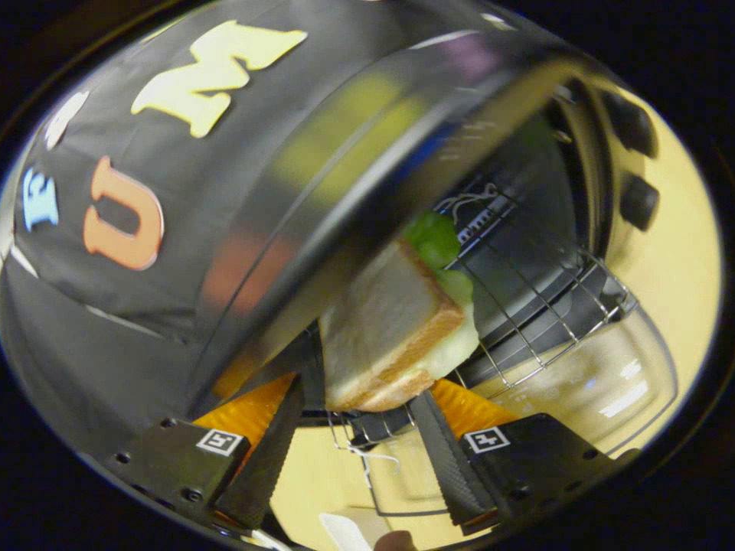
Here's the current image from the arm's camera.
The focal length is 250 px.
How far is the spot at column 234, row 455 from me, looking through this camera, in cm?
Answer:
5.1 cm
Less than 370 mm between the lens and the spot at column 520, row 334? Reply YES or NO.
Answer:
YES
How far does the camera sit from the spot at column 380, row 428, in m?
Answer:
0.183 m
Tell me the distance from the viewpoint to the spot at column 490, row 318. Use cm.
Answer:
17.3 cm
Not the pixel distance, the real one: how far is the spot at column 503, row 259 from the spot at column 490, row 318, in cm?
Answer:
5.6 cm
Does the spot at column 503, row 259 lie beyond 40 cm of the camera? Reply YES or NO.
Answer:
NO
